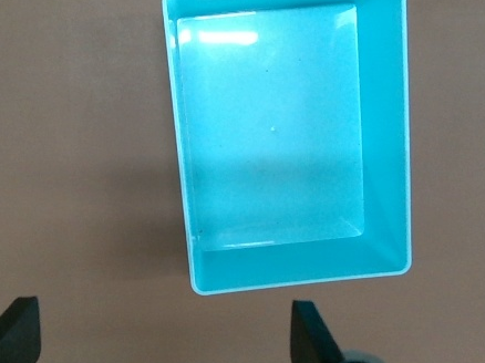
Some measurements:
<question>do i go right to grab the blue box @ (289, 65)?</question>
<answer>yes</answer>
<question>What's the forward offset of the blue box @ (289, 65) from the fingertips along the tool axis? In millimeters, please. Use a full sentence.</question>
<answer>The forward offset of the blue box @ (289, 65) from the gripper's fingertips along the approach axis is 379 mm.</answer>
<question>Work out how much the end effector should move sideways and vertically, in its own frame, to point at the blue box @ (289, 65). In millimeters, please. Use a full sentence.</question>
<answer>The sideways and vertical offset from the gripper's axis to the blue box @ (289, 65) is 127 mm right and 127 mm up.</answer>
